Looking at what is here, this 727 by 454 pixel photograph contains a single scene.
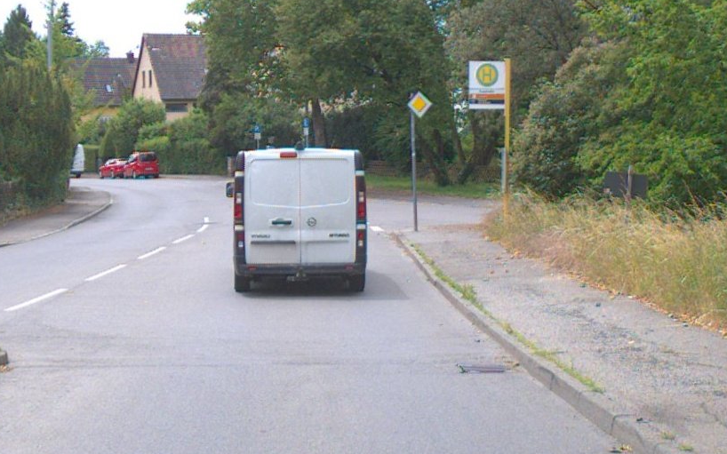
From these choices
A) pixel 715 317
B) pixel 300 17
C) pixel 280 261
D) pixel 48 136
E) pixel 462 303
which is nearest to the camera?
pixel 715 317

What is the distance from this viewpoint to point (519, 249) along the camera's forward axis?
25.0 meters

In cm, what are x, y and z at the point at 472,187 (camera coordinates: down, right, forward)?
(-149, 435, 5770)

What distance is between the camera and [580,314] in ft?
48.9

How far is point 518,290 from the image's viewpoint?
18079 mm

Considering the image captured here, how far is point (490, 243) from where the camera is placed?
26933 mm

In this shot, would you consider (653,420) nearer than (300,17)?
Yes

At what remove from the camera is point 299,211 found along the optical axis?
62.0 feet

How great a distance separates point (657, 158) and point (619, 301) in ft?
18.8

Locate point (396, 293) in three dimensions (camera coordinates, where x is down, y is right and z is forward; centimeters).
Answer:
(85, 44, 1923)

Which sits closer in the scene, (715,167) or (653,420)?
(653,420)

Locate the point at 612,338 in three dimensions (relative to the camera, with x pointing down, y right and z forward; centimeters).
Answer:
(92, 217, 1265)

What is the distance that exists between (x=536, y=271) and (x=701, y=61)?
374cm

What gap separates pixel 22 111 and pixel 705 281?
34560 mm

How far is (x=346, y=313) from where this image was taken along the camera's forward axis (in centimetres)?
1676

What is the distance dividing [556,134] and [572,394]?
1940 centimetres

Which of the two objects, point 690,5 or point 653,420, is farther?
point 690,5

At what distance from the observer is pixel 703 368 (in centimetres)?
1041

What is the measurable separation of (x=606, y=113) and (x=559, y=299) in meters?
11.4

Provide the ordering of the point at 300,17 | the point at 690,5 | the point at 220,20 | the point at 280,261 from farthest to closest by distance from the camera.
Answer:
the point at 220,20 → the point at 300,17 → the point at 690,5 → the point at 280,261

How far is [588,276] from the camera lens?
1935cm

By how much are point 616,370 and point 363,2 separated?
46942 millimetres

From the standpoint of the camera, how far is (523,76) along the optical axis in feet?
109
